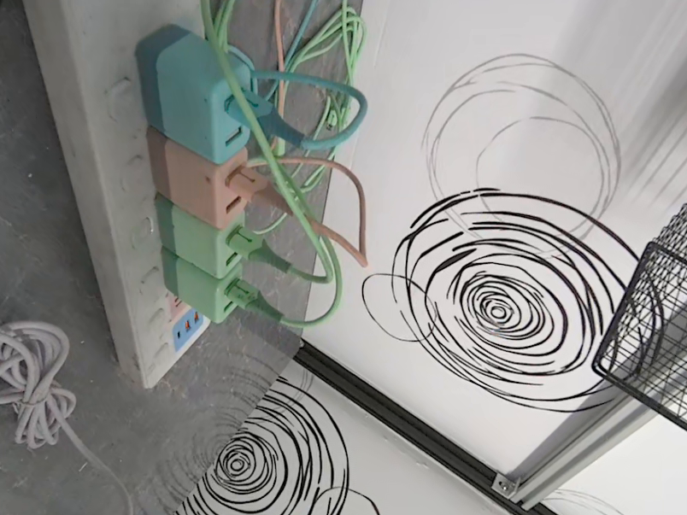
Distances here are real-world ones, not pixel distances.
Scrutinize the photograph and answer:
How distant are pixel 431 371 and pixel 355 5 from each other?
52.2cm

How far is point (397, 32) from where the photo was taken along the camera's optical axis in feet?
1.892

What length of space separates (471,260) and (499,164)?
5.08 inches

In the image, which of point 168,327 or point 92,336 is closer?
point 92,336

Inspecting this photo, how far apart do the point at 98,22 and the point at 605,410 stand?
2.221ft

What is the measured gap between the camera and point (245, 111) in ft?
0.785

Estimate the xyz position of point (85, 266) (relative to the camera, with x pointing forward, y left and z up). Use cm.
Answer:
(34.0, 15.9, -0.6)

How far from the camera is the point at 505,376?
0.783 metres

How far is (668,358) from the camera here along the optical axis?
0.609 m

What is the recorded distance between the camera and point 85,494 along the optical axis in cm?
47.7

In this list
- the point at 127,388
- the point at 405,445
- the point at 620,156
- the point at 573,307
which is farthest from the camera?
the point at 405,445

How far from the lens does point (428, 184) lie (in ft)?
2.178

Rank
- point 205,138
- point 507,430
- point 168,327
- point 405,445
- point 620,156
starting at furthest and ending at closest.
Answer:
1. point 405,445
2. point 507,430
3. point 620,156
4. point 168,327
5. point 205,138

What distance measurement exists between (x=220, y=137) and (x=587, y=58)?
37.7 centimetres

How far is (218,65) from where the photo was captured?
245 millimetres

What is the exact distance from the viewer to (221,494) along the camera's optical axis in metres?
0.839

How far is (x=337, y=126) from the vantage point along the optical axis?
59.4cm

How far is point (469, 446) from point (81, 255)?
0.747 metres

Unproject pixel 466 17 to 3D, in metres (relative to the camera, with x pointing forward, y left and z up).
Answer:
(0.538, -0.106, 0.196)

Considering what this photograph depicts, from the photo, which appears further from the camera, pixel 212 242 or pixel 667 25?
pixel 667 25

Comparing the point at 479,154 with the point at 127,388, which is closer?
the point at 127,388

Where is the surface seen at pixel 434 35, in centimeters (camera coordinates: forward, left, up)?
(56.1, -8.1, 19.0)

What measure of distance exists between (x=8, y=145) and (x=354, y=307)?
647 millimetres
